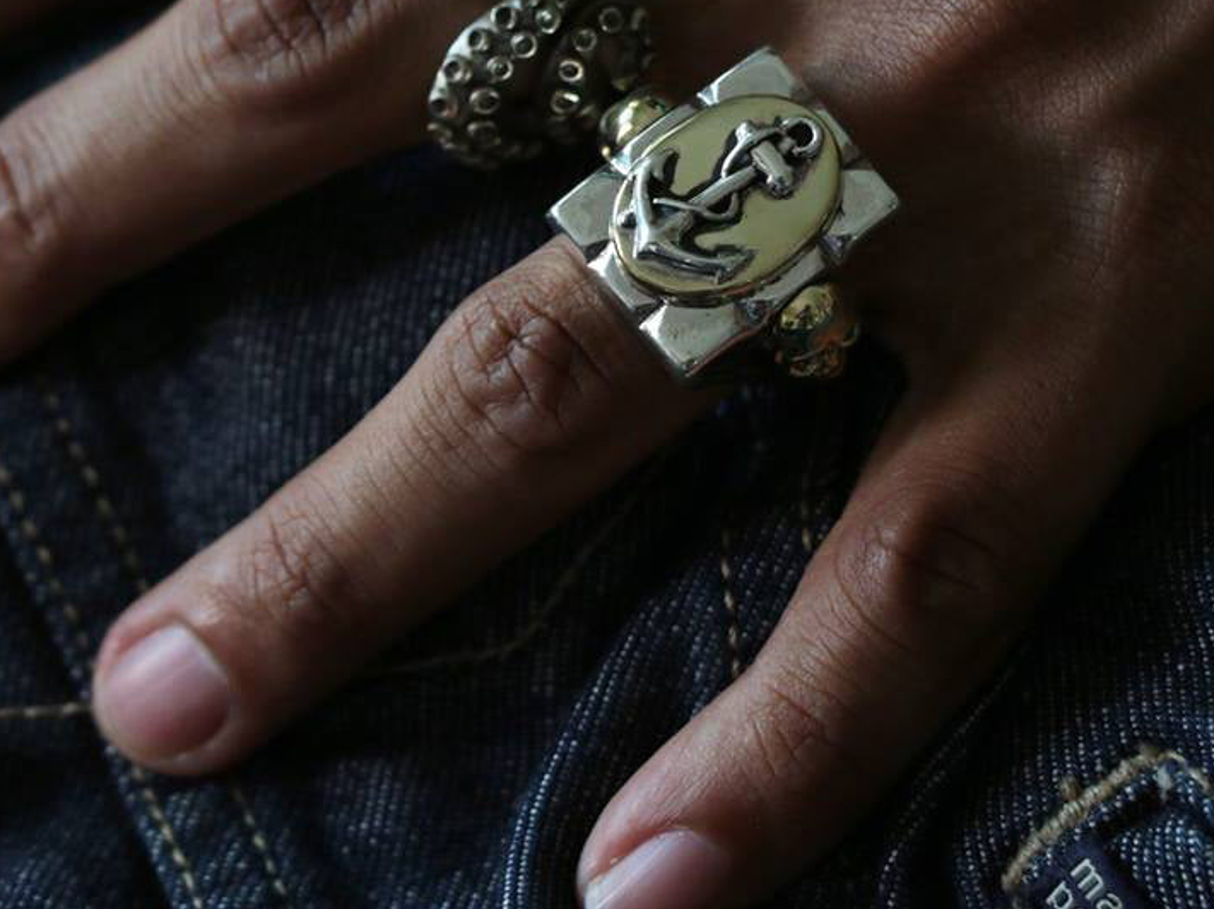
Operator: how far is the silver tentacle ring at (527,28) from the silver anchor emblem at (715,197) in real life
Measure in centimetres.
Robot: 2.5
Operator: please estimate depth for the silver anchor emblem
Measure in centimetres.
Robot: 24.6
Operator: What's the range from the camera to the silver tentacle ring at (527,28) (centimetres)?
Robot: 25.8
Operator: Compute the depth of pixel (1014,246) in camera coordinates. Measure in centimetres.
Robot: 25.5
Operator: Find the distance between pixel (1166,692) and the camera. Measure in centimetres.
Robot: 24.4
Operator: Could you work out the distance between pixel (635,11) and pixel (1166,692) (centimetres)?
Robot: 7.6
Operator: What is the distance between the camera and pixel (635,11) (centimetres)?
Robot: 26.0
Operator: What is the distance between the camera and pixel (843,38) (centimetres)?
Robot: 26.1
